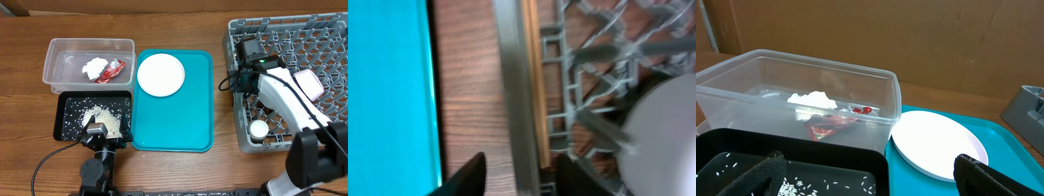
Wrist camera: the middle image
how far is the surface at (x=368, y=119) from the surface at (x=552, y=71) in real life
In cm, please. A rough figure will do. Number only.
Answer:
19
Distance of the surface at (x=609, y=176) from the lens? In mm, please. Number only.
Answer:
185
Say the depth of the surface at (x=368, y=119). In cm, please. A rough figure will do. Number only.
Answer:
18
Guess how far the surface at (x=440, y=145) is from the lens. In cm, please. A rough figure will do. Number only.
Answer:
19
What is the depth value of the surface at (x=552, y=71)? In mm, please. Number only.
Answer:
169
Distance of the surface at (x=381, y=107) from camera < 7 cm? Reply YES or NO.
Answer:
NO.
